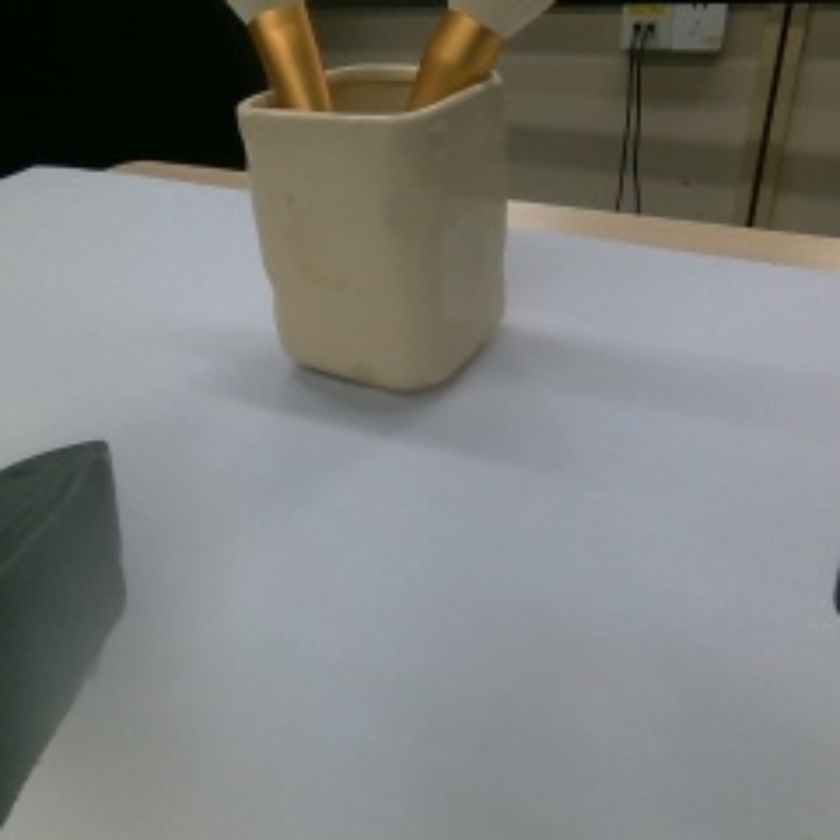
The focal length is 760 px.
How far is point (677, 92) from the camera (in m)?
1.371
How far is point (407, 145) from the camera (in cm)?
24.4
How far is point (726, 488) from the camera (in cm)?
24.6
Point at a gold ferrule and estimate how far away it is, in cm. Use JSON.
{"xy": [281, 36], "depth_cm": 27.7}
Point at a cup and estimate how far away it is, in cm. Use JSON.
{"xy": [376, 176], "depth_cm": 25.0}
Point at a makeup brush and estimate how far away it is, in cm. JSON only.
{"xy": [453, 71], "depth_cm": 27.3}
